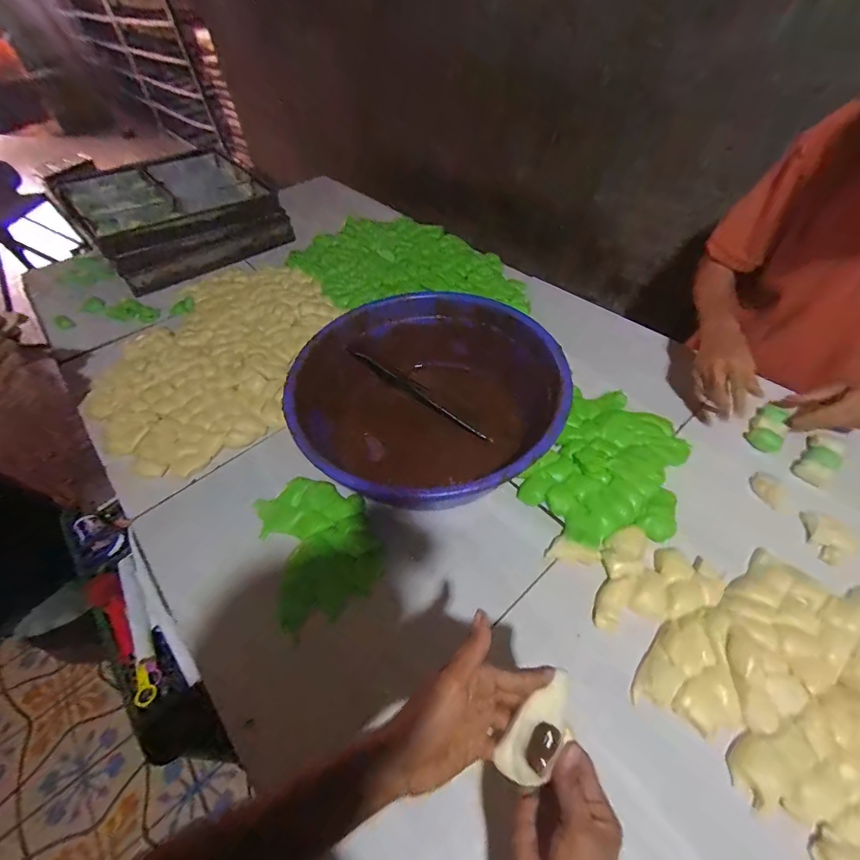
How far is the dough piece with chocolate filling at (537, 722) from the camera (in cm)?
32.7
